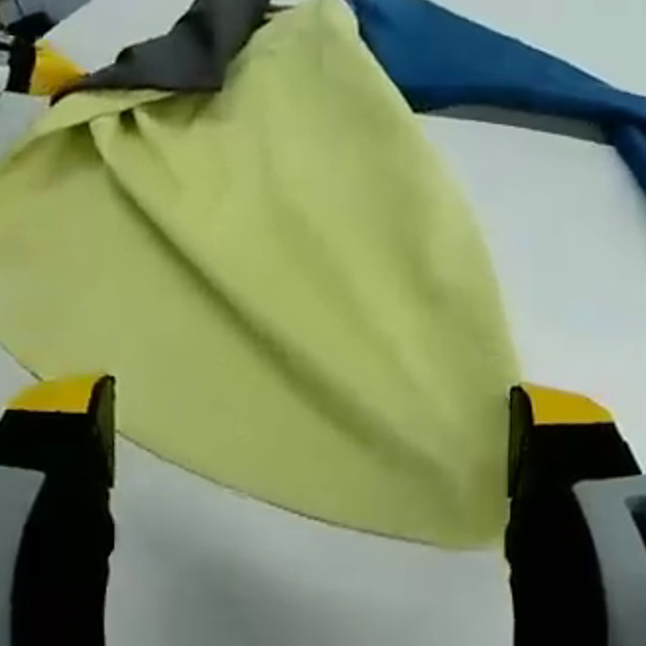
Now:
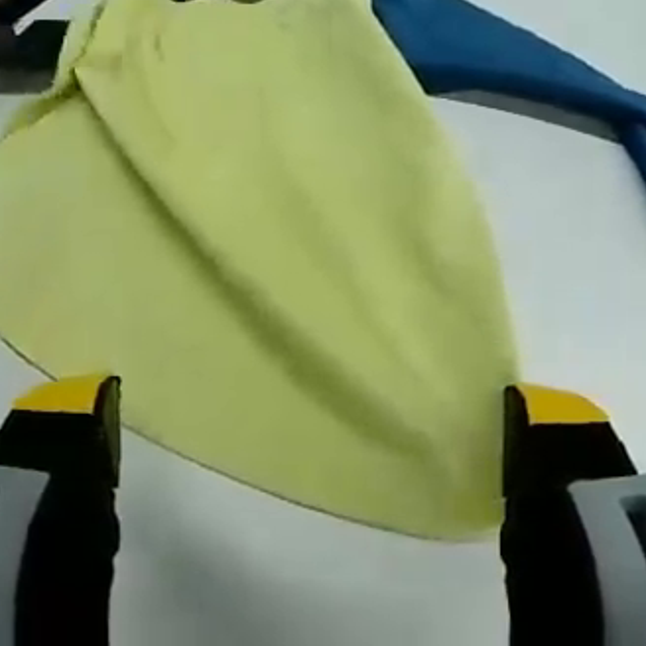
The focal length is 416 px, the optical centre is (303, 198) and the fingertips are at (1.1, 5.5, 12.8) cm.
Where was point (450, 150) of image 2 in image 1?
[442, 169]
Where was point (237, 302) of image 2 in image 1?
[243, 327]
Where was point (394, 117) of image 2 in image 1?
[386, 140]
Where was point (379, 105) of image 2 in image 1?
[370, 129]
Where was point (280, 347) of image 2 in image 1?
[286, 369]
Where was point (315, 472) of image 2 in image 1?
[323, 485]
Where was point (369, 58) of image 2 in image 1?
[358, 82]
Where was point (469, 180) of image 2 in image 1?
[464, 200]
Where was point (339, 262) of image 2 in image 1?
[339, 287]
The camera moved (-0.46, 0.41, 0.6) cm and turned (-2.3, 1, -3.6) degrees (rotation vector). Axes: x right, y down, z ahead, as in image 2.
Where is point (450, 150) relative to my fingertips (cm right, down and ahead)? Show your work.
In image 1: (442, 169)
Lens distortion: too large to triangulate
Depth by eye ≈ 17.4 cm
Right of the camera ≈ 6.4 cm
Down from the camera ≈ -2.1 cm
From the fingertips = (right, down, depth) - fingertips = (6.4, -2.1, 17.4) - (1.1, 5.5, 12.8) = (5.3, -7.6, 4.6) cm
Would the fingertips close on that exact spot? no
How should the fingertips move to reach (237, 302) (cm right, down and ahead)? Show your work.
In image 1: (243, 327)
Lens distortion: small
With the camera's turn undone = (243, 327) rotated by (2.3, -1, 3.6) degrees = (229, 305)
Shift in x = 229 - 237 = -8 px, too small to triangulate
Depth by eye ≈ 14.7 cm
Right of the camera = (x - centre x) * depth / focal length = (237 - 303) * 14.7 / 416 = -2.3 cm
Down from the camera = (y - centre y) * depth / focal length = (302 - 198) * 14.7 / 416 = 3.7 cm
From the fingertips = (right, down, depth) - fingertips = (-2.3, 3.7, 14.7) - (1.1, 5.5, 12.8) = (-3.4, -1.8, 1.9) cm
Would the fingertips close on that exact spot? no
